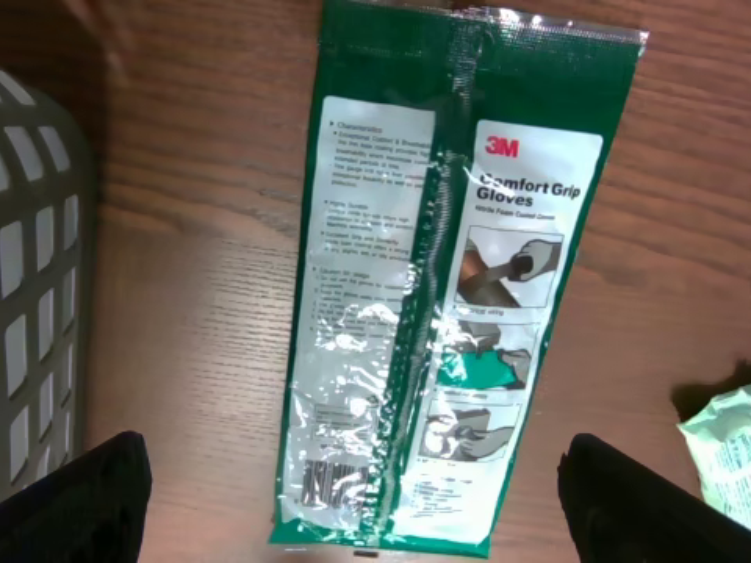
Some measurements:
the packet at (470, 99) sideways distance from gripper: 5.4 centimeters right.
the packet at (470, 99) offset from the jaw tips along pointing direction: 16.8 centimeters.
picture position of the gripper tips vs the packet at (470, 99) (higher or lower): Lower.
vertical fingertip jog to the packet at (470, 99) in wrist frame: 4.6 centimeters up.
